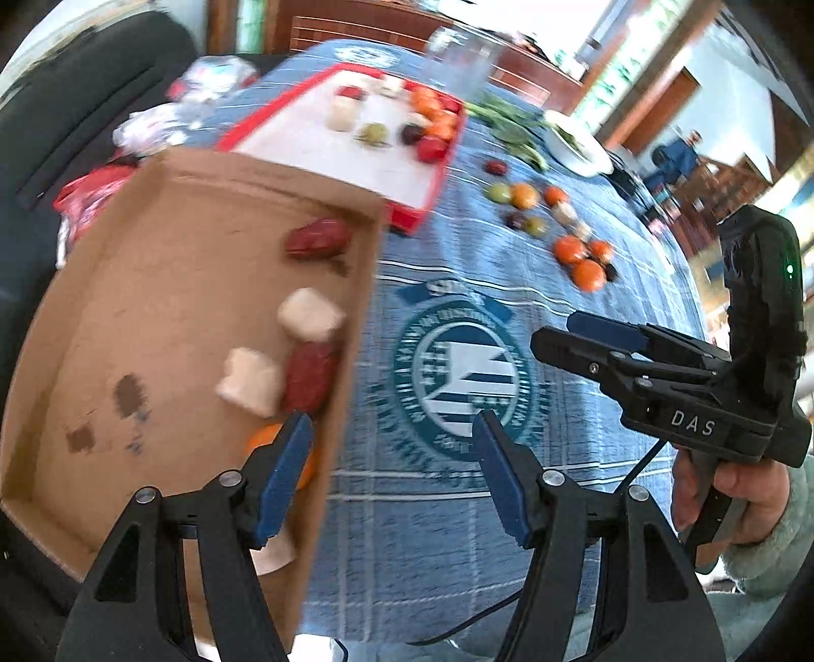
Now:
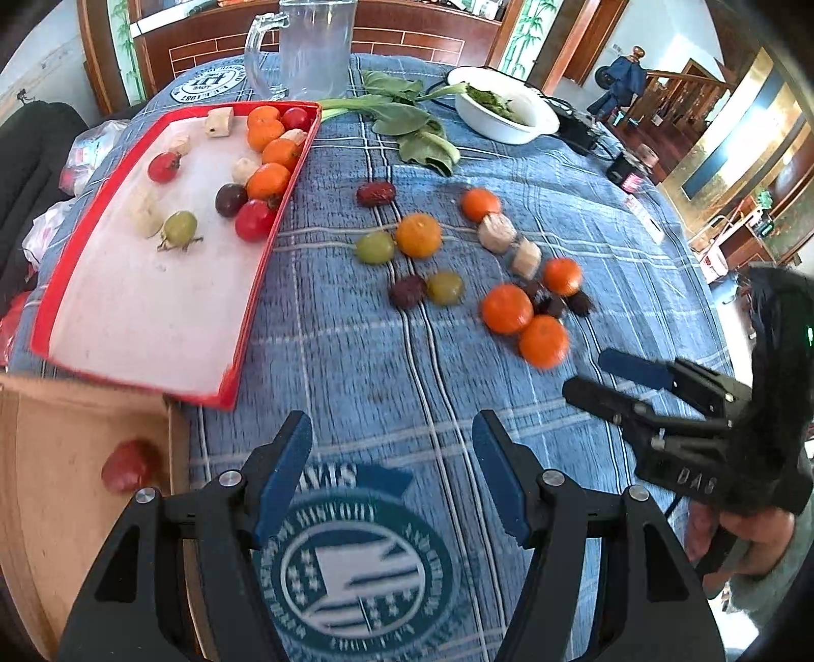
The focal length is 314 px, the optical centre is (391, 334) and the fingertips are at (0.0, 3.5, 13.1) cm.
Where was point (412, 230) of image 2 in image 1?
[521, 190]
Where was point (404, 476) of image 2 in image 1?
[509, 312]
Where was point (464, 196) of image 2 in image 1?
[546, 188]
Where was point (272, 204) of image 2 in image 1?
[444, 146]
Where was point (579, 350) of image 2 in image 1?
[606, 296]
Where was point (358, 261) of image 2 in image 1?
[486, 197]
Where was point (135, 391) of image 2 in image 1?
[361, 189]
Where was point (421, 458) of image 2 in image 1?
[519, 306]
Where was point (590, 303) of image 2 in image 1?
[616, 274]
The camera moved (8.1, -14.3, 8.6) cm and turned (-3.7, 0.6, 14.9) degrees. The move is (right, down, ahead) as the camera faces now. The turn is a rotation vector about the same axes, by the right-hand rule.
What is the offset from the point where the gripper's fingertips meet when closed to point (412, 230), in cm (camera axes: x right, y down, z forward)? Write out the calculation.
Same point in image 1: (521, 190)
Lens distortion: too large to triangulate
Estimated depth: about 20.8 cm
Right of the camera: about 1.4 cm
Down from the camera: about -7.2 cm
Offset = (right, down, depth) - fingertips = (1.4, -7.2, 20.8) - (0.0, 3.5, 13.1) = (1.4, -10.7, 7.7) cm
Between the fingers? no
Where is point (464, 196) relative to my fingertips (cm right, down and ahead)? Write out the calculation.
Same point in image 1: (546, 188)
Lens distortion: too large to triangulate
Estimated depth: about 24.8 cm
Right of the camera: about 6.3 cm
Down from the camera: about -12.0 cm
Offset = (right, down, depth) - fingertips = (6.3, -12.0, 24.8) - (0.0, 3.5, 13.1) = (6.3, -15.5, 11.7) cm
Between the fingers? no
